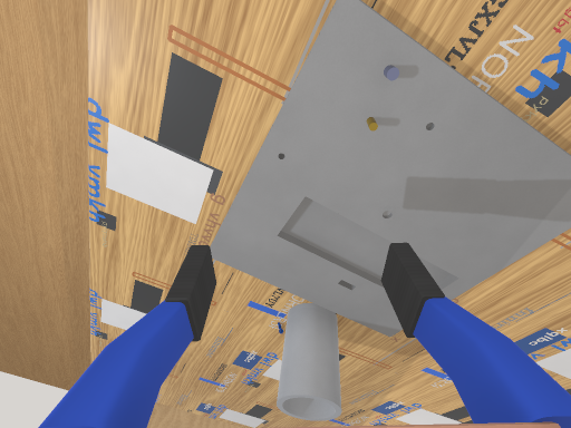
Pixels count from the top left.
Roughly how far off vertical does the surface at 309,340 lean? 0°
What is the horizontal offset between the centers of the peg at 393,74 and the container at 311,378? 9.2 in
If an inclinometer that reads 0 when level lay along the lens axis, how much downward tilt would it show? 54°
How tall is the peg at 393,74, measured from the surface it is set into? 0.3 in
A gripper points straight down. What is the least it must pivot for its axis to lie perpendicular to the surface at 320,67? 0°
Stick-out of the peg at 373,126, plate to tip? 0.4 in
